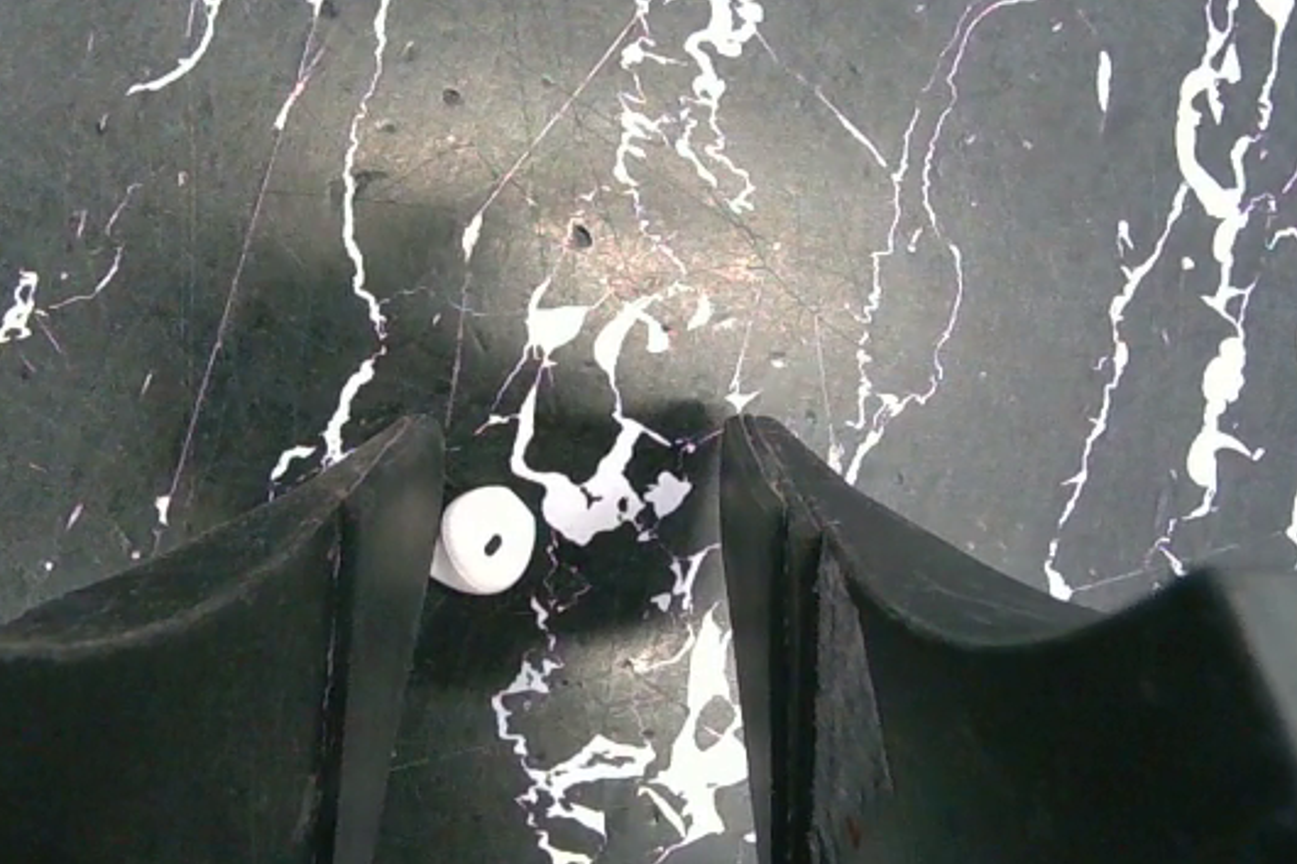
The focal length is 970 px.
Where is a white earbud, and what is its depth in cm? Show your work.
Pixel: (485, 549)
Edges: (475, 592), (498, 487)
Size in pixels = √((498 − 475)² + (592 − 487)²) = 107 px
Physical size ≈ 1.7 cm
Distance from the camera = focal length × physical size / size in pixels = 970 × 1.7 / 107 = 15.4 cm
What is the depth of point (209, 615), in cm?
7.0
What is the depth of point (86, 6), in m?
0.14
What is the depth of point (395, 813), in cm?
15.7
